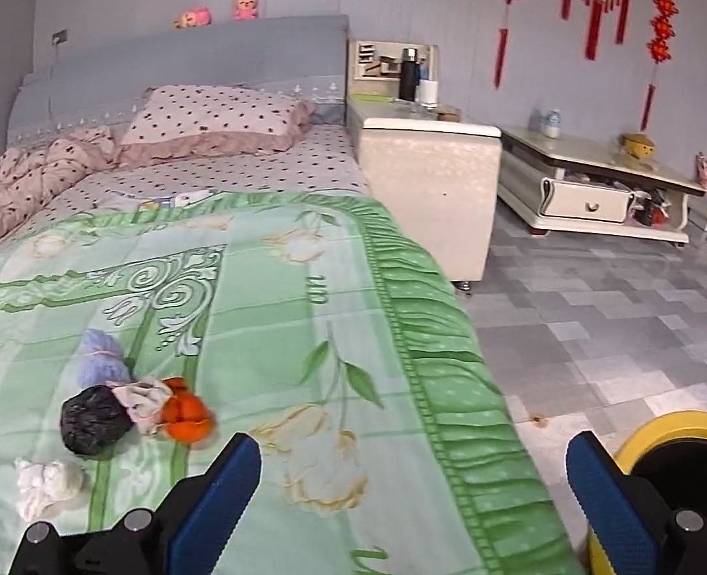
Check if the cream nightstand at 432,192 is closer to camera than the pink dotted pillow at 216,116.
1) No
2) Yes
2
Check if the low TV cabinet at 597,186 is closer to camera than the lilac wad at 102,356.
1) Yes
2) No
2
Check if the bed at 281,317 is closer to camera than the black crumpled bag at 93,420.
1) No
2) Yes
1
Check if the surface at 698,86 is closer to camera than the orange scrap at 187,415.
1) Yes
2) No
2
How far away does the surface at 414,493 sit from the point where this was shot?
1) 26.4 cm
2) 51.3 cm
1
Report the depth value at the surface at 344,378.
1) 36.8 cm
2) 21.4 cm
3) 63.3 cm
1
